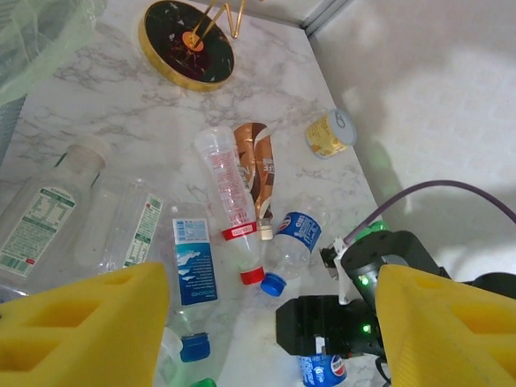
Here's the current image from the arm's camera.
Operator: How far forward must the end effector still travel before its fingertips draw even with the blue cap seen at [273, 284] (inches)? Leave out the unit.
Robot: 9.8
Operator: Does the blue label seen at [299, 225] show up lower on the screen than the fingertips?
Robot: no
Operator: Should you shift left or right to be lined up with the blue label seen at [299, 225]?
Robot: right
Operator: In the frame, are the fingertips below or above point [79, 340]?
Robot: above
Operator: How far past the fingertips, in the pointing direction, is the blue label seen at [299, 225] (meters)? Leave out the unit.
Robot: 0.315
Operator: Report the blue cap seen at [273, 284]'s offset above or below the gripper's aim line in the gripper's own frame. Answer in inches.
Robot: down by 10.7
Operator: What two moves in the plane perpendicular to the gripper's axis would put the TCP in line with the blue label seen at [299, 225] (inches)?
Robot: right by 1.4, down by 9.0
